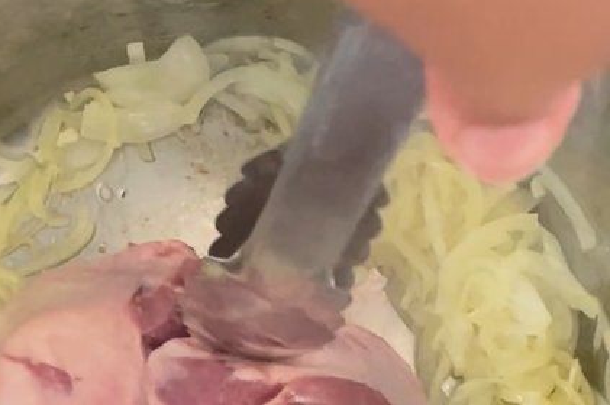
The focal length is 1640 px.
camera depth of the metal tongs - 33.3 centimeters
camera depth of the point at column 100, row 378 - 44.5 centimeters
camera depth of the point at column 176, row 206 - 50.3 centimeters
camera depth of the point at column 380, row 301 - 50.0 centimeters
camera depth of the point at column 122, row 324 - 44.9 centimeters
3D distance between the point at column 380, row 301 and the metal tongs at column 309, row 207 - 17.2 centimeters
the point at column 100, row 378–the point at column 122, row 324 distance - 1.6 centimeters
